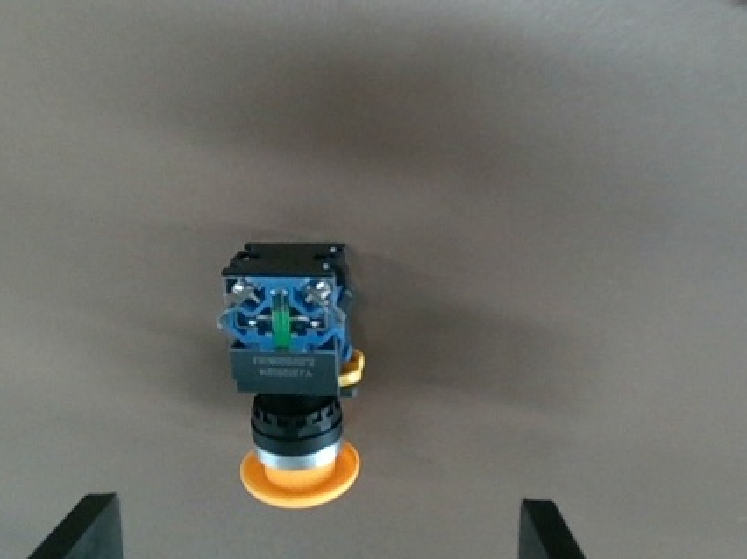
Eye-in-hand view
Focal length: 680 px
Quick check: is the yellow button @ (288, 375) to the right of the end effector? no
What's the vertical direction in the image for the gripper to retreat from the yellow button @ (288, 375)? down
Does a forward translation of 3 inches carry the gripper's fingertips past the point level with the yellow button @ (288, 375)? yes
